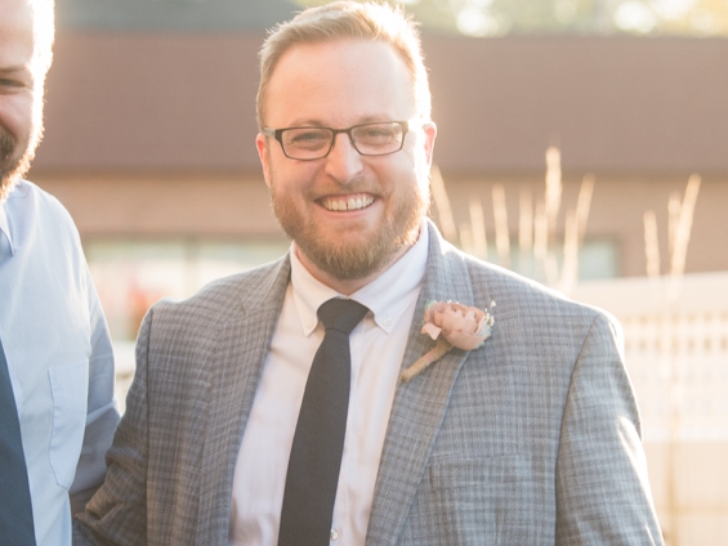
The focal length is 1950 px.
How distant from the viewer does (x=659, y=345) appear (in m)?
7.45

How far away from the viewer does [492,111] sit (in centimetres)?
2313

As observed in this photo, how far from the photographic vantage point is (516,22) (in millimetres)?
66646

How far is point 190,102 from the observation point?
76.3 ft

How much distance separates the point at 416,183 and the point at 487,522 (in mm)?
513

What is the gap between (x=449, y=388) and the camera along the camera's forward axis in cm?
273

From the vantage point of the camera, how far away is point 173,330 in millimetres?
3056

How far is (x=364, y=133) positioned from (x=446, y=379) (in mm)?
367

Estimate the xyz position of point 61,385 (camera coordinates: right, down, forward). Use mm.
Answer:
(-443, 165, 2851)

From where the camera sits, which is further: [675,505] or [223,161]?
[223,161]

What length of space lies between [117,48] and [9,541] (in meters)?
21.5

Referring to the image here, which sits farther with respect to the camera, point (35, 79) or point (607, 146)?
point (607, 146)

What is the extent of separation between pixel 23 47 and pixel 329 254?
0.51m

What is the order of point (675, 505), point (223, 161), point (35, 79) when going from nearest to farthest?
1. point (35, 79)
2. point (675, 505)
3. point (223, 161)

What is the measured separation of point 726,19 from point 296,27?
176 ft

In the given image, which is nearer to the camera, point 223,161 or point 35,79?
point 35,79

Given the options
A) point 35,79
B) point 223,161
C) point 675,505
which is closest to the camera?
point 35,79

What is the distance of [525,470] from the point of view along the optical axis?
8.81 feet

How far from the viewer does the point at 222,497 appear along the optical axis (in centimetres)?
278

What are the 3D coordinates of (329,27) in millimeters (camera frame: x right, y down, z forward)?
(-49, -346, 2802)

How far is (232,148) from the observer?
2264cm

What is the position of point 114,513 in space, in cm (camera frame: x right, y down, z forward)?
(-39, 38, 306)

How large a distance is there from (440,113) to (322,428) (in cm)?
2043
